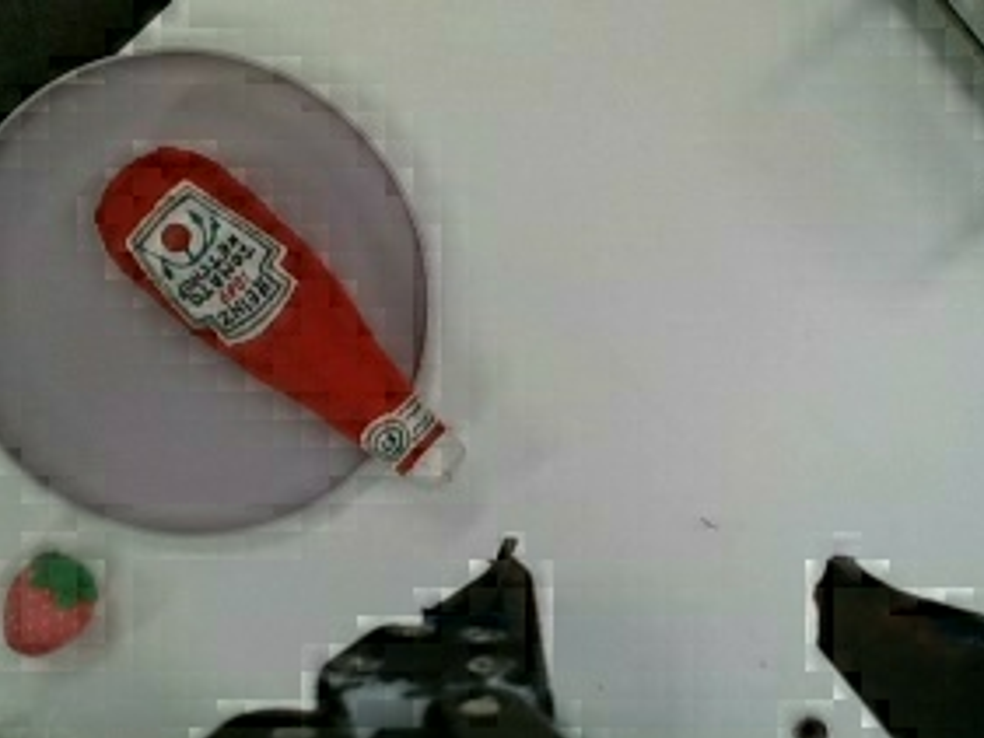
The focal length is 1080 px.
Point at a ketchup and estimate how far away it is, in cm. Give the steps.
Location: (271, 313)
Opposite edges: (124, 169), (433, 478)
Apparent size = √((433 - 124)² + (478 - 169)²) = 437 px
Real size ≈ 20.5 cm
Distance from the camera = focal length · real size / apparent size = 1080 · 20.5 / 437 = 50.7 cm
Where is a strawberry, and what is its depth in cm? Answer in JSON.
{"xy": [47, 599], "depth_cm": 52.6}
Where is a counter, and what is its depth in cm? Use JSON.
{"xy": [765, 316], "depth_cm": 55.2}
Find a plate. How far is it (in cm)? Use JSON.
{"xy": [64, 435], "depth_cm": 53.8}
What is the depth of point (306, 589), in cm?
54.4
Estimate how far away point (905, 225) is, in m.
0.559
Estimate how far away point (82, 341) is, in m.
0.535
